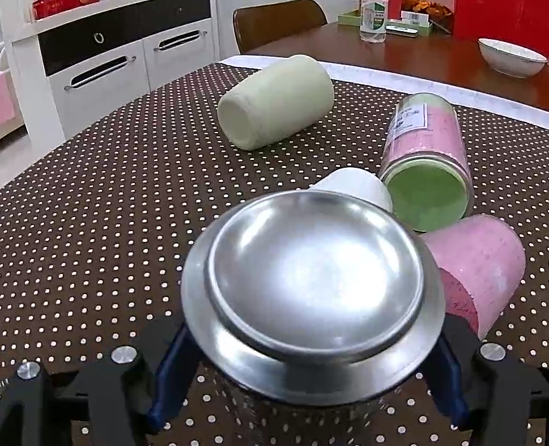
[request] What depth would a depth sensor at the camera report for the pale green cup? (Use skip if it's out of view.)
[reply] 30.5 centimetres
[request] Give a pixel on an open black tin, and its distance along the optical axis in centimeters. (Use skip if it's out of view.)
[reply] skip
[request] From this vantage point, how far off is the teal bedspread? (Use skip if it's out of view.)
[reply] skip
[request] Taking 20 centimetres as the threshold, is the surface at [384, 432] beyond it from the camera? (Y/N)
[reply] N
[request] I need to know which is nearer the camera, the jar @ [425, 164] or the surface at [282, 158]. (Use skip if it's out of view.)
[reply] the jar @ [425, 164]
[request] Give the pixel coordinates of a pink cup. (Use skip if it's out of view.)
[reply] [482, 266]
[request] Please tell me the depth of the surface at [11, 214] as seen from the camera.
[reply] 27.9 centimetres
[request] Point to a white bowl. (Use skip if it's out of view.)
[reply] [513, 56]
